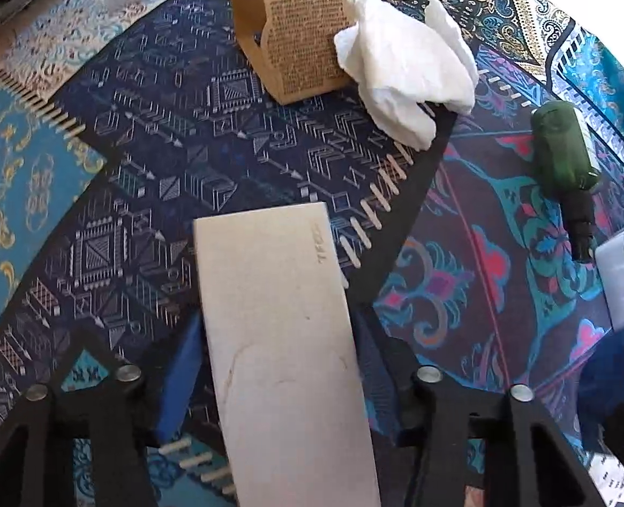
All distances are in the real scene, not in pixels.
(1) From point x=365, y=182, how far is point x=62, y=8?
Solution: About 0.301 meters.
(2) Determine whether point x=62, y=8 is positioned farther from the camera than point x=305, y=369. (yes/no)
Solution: Yes.
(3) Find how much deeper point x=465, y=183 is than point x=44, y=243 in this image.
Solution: About 0.034 meters.
